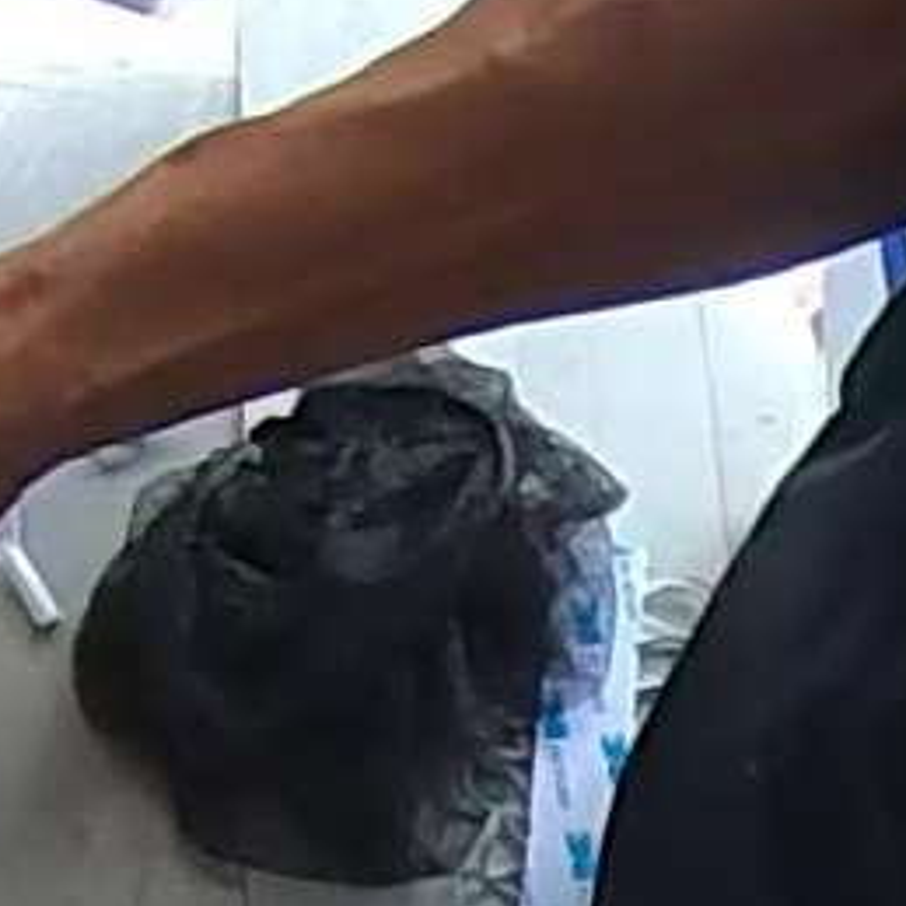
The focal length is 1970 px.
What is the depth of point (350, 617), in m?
0.49
